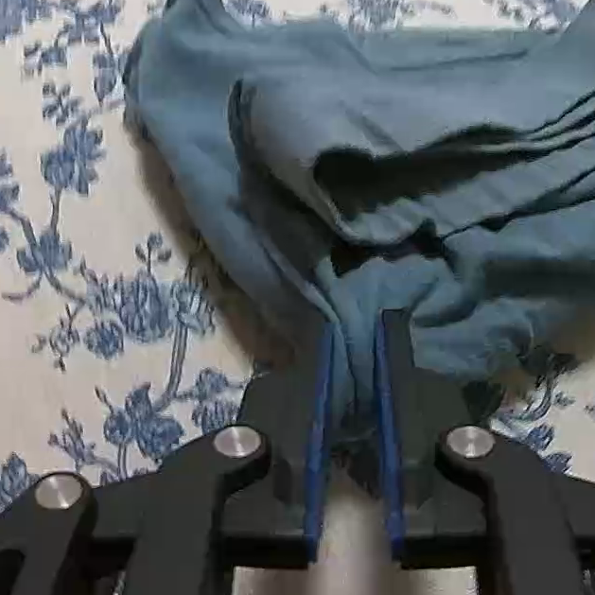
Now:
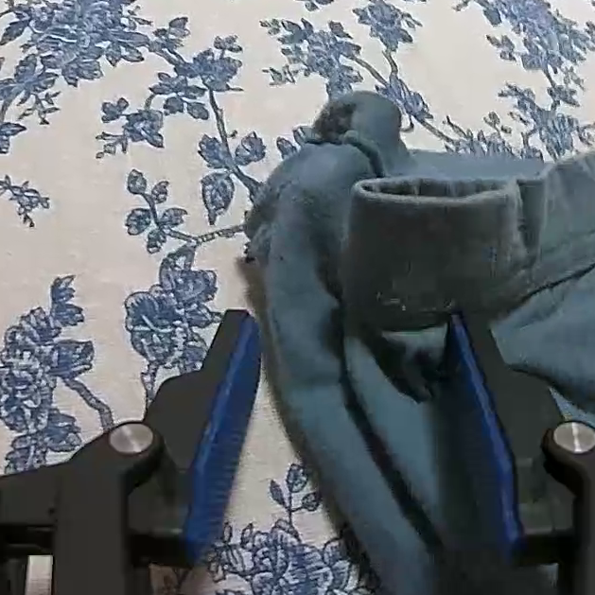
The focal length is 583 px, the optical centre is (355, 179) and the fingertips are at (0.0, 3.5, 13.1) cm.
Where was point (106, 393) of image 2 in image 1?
[28, 211]
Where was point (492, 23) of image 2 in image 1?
out of view
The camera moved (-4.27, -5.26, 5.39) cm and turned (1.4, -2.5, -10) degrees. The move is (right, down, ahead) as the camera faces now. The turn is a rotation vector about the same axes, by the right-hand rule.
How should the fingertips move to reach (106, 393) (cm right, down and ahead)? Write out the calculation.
Same point in image 1: (28, 211)
Lens distortion: too large to triangulate
Depth by eye ≈ 11.9 cm
Right of the camera ≈ -5.7 cm
Down from the camera ≈ 4.9 cm
Offset = (right, down, depth) - fingertips = (-5.7, 4.9, 11.9) - (0.0, 3.5, 13.1) = (-5.7, 1.4, -1.2) cm
Is that point where the fingertips would close? no
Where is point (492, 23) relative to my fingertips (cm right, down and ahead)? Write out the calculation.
Same point in image 1: out of view, so can't triangulate
Depth by eye ≈ 27.9 cm
Right of the camera ≈ 6.8 cm
Down from the camera ≈ -7.8 cm
Offset = (right, down, depth) - fingertips = (6.8, -7.8, 27.9) - (0.0, 3.5, 13.1) = (6.8, -11.3, 14.8) cm
Is that point where the fingertips would close? no
